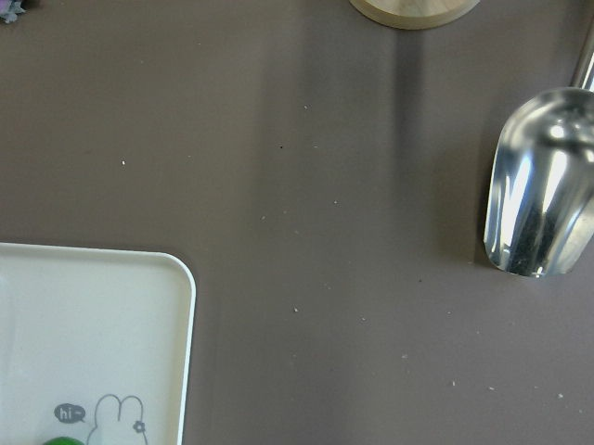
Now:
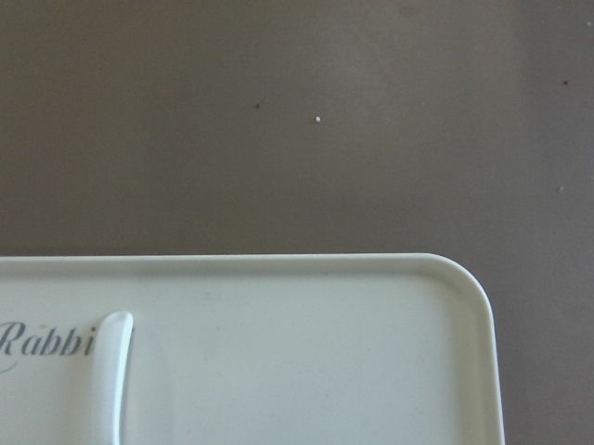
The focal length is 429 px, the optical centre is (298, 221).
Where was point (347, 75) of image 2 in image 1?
[144, 134]
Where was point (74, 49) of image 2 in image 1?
out of view
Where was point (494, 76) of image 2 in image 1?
[236, 140]
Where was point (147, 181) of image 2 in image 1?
[15, 196]
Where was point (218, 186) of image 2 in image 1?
[56, 202]
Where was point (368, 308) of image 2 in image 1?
[132, 284]
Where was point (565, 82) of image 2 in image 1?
[280, 146]
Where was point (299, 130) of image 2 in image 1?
[109, 169]
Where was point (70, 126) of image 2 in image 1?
out of view
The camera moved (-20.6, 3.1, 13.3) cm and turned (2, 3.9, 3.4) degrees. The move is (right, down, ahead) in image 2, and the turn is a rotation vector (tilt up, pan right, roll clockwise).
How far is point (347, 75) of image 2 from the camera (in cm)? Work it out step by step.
In image 1: (144, 134)
Lens distortion: small
With the camera's turn undone = (144, 134) rotated by (-2, -3.9, -3.4) degrees = (107, 158)
Disparity in x = 107 - 347 = -240 px
Pixels from centre = 107 - 298 = -191 px
Depth = (focal length × move right - pixels from centre × move ahead) / disparity = (429 × (-20.6) - (-191) × 13.3) / (-240) = (-8837.4 - (-2540.3)) / (-240) = -6297.1 / (-240) = 26.2 cm
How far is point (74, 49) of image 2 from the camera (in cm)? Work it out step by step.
In image 1: out of view, so can't triangulate
Depth ≈ 27.1 cm
